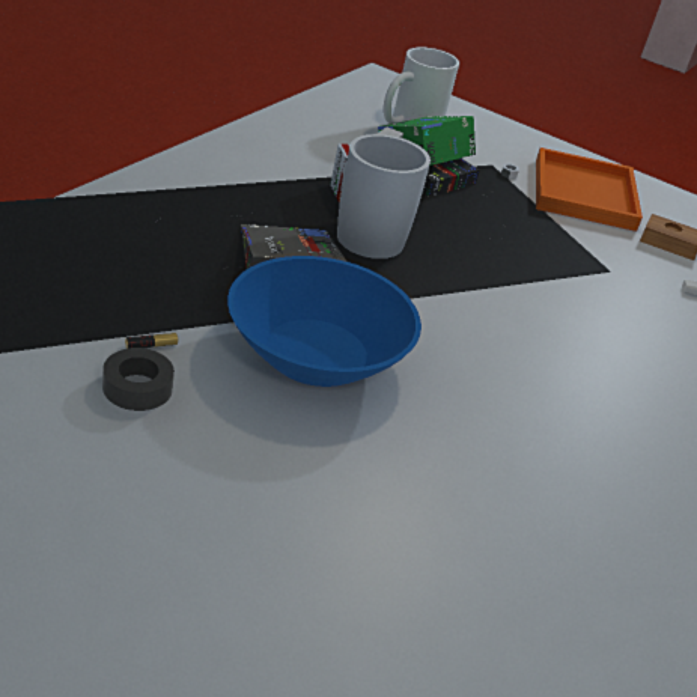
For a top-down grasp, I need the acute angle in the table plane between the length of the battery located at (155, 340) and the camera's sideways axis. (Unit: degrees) 23
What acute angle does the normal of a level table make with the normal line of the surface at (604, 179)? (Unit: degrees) 2
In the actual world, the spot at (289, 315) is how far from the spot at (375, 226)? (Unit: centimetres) 15.4
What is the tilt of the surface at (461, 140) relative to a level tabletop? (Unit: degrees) 65
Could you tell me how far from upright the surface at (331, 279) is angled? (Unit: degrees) 36
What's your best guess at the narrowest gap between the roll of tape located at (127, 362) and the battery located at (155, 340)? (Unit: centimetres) 1.8
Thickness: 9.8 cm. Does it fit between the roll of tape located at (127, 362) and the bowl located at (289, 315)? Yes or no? no
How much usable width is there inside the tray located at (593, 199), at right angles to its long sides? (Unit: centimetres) 10.6
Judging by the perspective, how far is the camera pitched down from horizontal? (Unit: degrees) 36
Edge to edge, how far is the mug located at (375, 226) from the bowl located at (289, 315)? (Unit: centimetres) 9.3
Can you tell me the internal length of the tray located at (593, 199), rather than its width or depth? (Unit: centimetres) 12.2
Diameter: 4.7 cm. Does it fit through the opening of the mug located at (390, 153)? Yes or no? yes
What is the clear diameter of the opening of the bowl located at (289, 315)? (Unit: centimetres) 15.7
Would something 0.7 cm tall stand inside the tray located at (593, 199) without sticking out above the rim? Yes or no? yes
